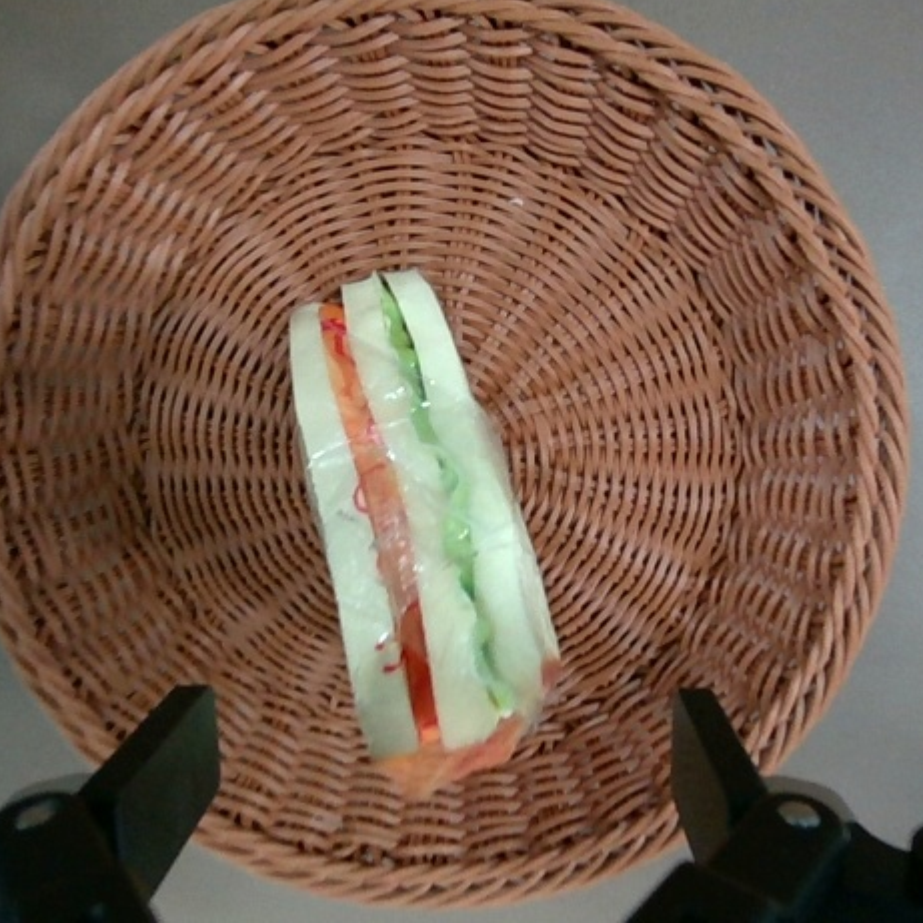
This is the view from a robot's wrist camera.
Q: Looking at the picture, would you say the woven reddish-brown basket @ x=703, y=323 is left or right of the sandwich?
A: Right
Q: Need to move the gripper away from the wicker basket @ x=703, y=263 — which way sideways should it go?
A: Left
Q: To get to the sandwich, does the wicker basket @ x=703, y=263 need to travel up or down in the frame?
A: Down
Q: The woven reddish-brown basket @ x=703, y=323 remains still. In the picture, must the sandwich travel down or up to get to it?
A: Up
